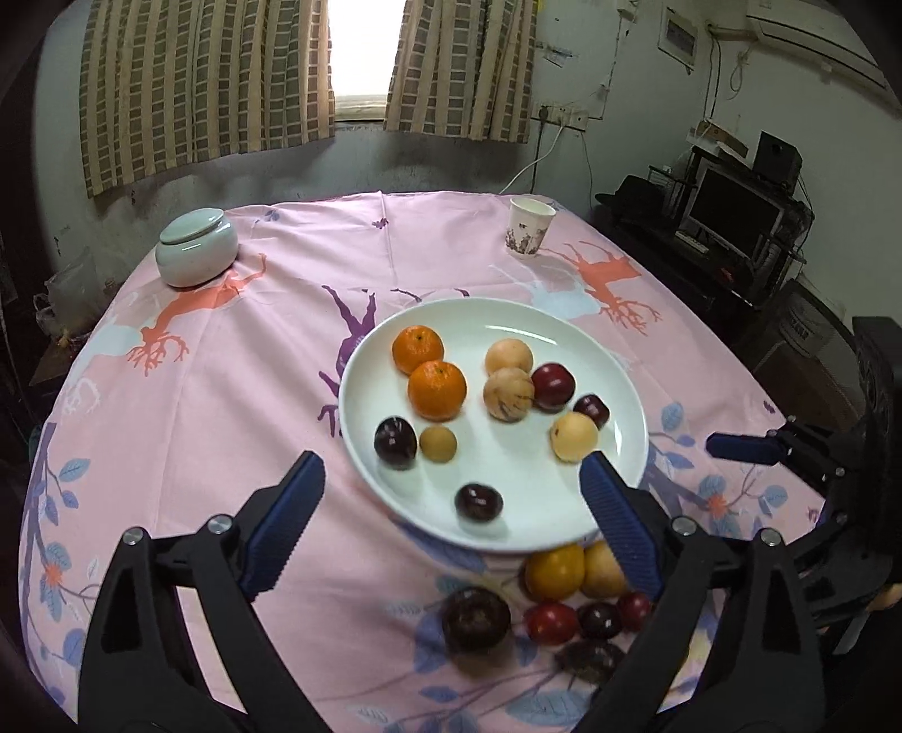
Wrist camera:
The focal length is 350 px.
Can you tell whether the small tan fruit at [438, 444] is broader than 6 centimetres?
Answer: No.
what is distance of the paper cup at [530, 227] to the camera
Tell me briefly.
Answer: Maybe 47.7 centimetres.
If you measured straight from the white plate at [531, 484] to the paper cup at [530, 227] with a ruler, what would you get? Tell me briefly.
Answer: Close to 37.5 centimetres.
Could you estimate how far the white plate at [531, 484] is from the camera? Tell me briefly.
Answer: I'd say 24.3 centimetres.
Order the red plum at [554, 387] and the pale green lidded jar at [197, 247] by distance to the camera: which is closest? Tell me briefly.
Answer: The red plum.
